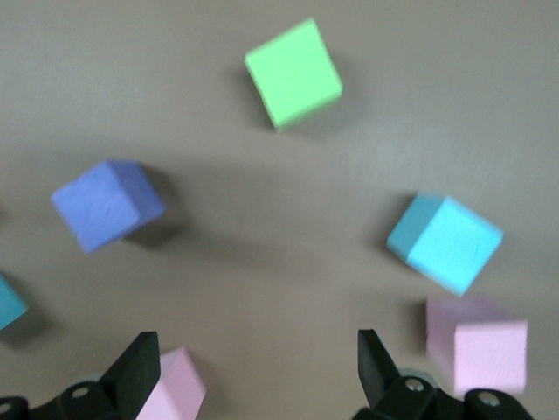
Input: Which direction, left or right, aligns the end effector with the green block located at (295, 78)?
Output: right
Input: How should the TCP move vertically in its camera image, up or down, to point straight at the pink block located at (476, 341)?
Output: down
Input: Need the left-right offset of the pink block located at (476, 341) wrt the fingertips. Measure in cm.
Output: right by 18.0 cm
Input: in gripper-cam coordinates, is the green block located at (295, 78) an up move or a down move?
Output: up
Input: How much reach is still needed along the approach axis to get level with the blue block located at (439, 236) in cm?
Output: 11.3 cm
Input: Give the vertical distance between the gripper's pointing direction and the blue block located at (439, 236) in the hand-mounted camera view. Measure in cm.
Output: up by 2.6 cm
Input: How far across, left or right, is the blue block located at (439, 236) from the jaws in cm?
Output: right by 14.1 cm
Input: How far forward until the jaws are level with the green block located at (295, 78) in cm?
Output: 12.0 cm
